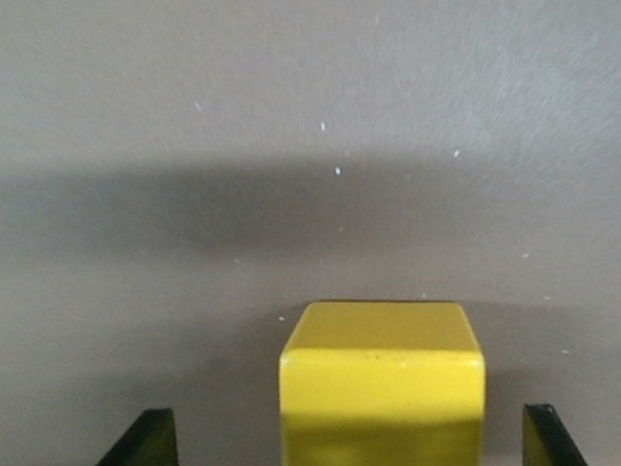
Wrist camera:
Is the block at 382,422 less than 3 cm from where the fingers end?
Yes

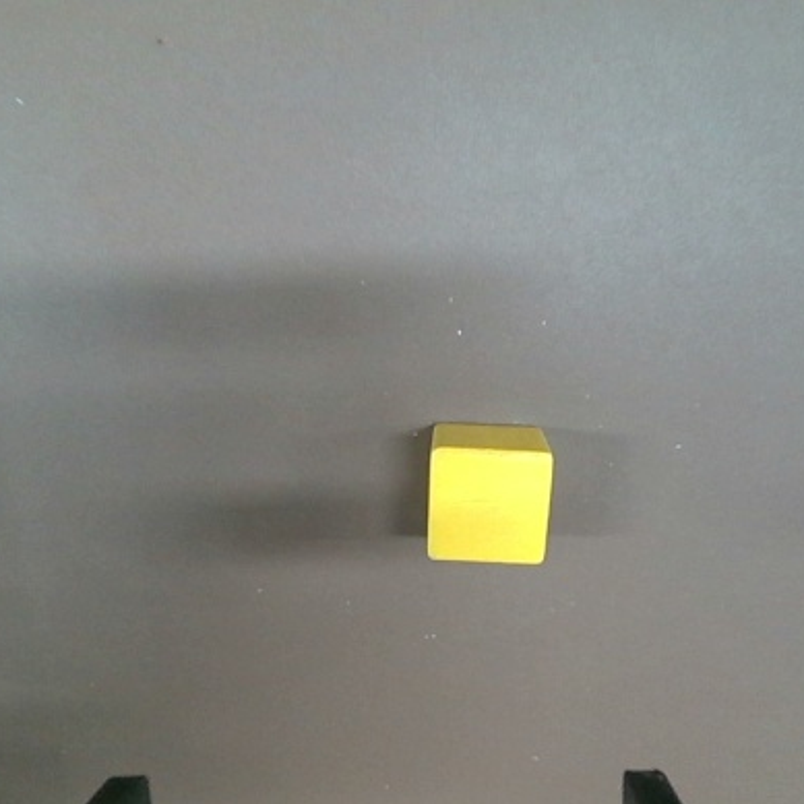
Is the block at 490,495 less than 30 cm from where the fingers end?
Yes

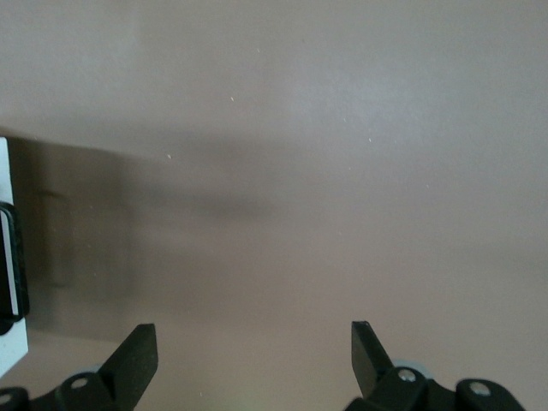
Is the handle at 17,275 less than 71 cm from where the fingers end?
Yes

